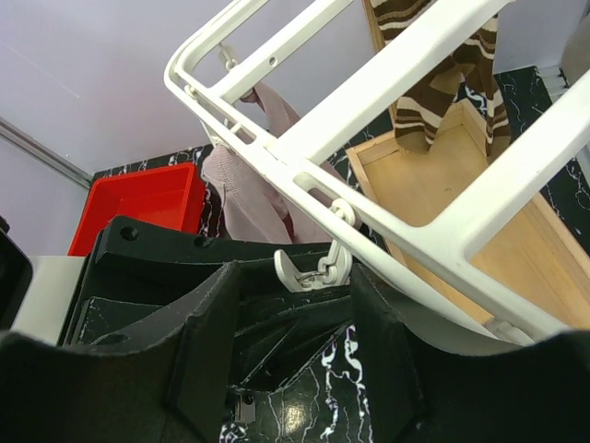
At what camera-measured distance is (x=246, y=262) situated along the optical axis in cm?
16.5

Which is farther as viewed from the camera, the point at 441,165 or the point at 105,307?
the point at 441,165

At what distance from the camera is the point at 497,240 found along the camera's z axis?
22.35 inches

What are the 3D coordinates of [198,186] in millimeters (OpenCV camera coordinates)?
(-219, -85, 789)

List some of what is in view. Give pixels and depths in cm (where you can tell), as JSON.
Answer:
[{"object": "striped sock", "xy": [442, 83]}, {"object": "clip", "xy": [342, 265], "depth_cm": 15.9}]

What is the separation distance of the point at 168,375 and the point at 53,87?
878 mm

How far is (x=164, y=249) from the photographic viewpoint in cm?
16.2

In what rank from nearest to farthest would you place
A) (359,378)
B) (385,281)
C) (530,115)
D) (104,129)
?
(385,281), (359,378), (530,115), (104,129)

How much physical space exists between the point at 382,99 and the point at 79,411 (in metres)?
0.165

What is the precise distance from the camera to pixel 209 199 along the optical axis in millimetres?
816

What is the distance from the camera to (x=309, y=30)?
0.245 m

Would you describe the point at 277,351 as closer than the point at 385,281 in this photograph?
No

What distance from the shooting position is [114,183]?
85.4cm

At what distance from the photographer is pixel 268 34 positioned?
63.4cm

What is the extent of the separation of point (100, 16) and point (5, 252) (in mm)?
626

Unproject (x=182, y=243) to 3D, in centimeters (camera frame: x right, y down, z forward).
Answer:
(-5.4, 0.8, 16.7)

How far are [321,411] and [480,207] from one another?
51.7 centimetres

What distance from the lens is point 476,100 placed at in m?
0.695
